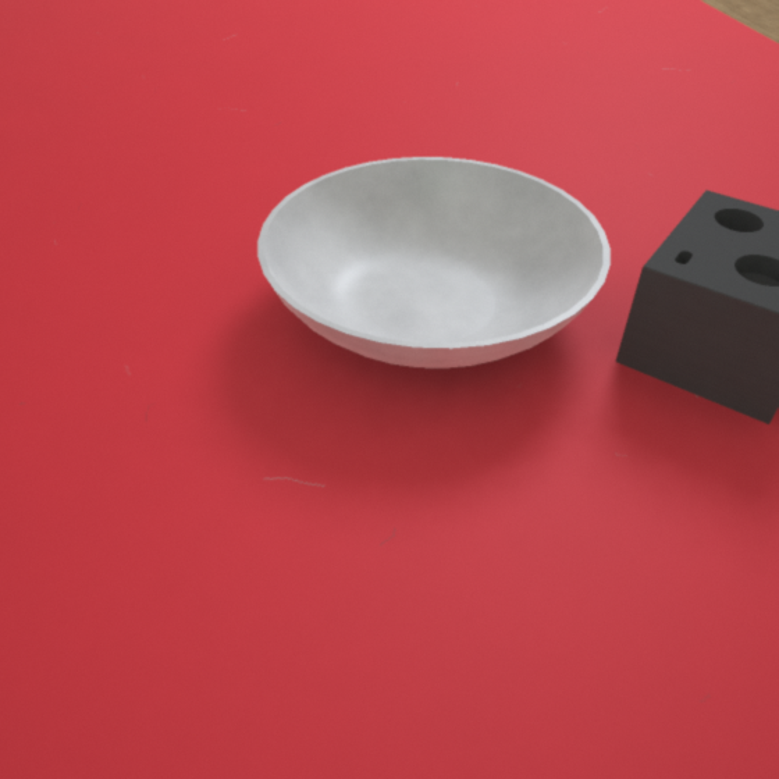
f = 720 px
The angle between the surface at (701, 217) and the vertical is 90 deg.
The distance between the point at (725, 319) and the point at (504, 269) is 12.5 cm.
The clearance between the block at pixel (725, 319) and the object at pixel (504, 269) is 1.4 cm.
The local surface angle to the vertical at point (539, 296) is 57 deg.
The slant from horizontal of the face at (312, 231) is 50 deg.
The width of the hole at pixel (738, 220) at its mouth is 2.2 cm.
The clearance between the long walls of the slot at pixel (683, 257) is 0.6 cm.
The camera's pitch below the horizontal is 44 deg.
